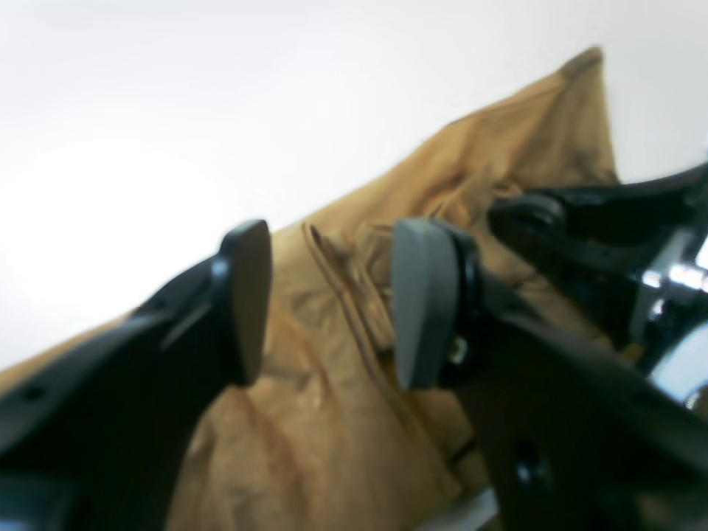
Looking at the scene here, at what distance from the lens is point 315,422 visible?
0.656 feet

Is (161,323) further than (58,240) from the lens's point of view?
No

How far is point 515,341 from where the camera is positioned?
0.077 m

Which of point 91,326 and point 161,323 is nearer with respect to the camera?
point 161,323

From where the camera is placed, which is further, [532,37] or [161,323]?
[532,37]

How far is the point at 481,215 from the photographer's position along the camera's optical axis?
21.6cm

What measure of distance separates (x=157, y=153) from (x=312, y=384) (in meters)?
0.152

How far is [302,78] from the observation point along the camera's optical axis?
23.5 cm

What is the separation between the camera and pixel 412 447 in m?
0.200

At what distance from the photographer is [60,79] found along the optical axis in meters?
0.222

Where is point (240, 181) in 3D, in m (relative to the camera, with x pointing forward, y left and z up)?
(0.220, 0.063, 0.047)

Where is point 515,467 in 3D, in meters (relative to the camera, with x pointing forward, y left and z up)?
(0.078, -0.031, -0.039)

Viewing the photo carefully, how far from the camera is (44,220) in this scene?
20.6cm

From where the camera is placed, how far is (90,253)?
0.673ft

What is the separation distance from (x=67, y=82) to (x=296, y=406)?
22.3cm

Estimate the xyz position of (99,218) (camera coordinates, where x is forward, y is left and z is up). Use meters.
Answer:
(0.209, 0.137, 0.025)

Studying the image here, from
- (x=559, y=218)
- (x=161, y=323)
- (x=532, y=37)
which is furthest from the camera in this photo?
(x=532, y=37)

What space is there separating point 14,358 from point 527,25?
1.150 ft

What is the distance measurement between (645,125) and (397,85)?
160 mm

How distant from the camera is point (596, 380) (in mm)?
62

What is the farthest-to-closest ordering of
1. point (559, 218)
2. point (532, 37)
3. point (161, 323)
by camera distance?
point (532, 37) > point (559, 218) > point (161, 323)

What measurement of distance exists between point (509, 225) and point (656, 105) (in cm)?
16.0

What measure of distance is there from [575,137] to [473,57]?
0.256ft
